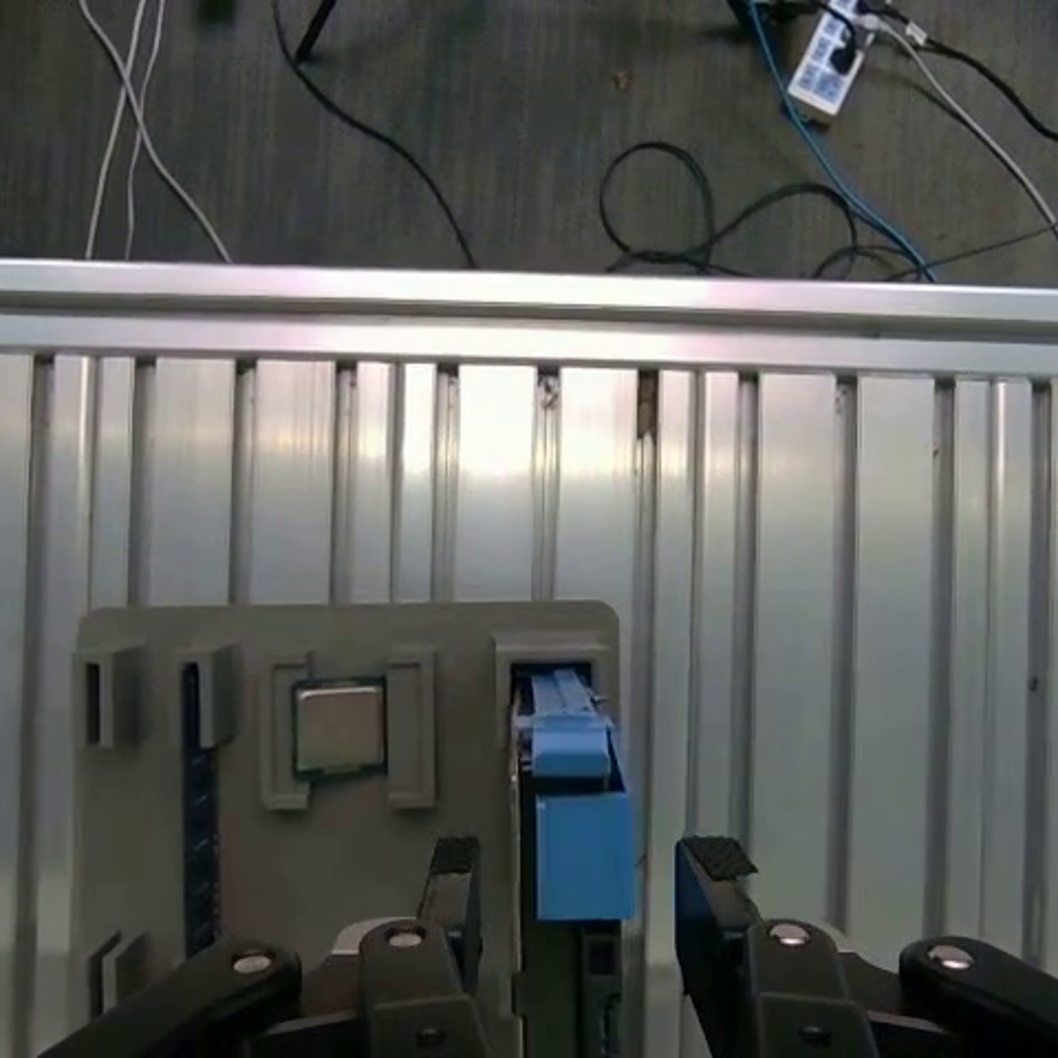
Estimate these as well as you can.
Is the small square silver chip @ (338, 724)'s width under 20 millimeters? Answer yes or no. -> no
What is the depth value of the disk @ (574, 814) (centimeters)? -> 18.6 centimeters
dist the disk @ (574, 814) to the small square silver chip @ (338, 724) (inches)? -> 6.4 inches
